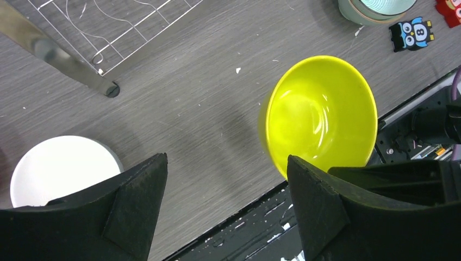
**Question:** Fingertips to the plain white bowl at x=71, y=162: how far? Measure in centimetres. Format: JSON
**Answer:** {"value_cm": 22.2}

